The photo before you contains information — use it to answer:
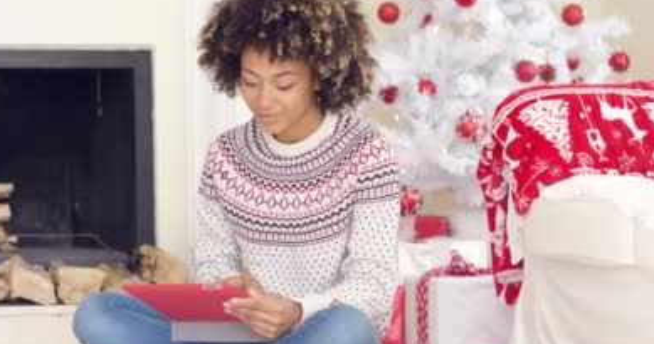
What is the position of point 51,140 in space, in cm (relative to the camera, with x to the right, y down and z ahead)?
(-69, -8, 383)

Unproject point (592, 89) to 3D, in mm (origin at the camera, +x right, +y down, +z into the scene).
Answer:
(504, -156, 2892)

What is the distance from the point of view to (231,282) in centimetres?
227

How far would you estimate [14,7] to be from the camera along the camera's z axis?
11.5 feet

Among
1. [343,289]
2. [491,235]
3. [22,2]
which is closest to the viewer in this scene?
[343,289]

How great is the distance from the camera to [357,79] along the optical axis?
254 centimetres

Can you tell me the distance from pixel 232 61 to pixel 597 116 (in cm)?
71

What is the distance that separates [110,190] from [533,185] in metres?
1.33

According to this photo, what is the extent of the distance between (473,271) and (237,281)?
1.08 metres

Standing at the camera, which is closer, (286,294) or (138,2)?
(286,294)

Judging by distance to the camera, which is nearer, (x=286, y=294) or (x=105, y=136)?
(x=286, y=294)

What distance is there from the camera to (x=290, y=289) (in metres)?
2.56

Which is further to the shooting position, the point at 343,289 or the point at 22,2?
the point at 22,2

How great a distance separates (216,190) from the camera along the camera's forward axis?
8.61 ft

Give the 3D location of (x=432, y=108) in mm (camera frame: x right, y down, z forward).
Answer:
(278, -167, 4000)

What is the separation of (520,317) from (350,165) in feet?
2.04

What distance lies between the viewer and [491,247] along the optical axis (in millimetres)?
2981

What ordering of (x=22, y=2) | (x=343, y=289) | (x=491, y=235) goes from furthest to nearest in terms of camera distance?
(x=22, y=2), (x=491, y=235), (x=343, y=289)

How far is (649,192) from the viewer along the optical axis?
7.92ft

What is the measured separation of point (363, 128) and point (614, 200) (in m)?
0.43

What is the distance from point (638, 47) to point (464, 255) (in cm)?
117

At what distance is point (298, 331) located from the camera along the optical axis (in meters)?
2.34

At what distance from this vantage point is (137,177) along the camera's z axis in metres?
3.58
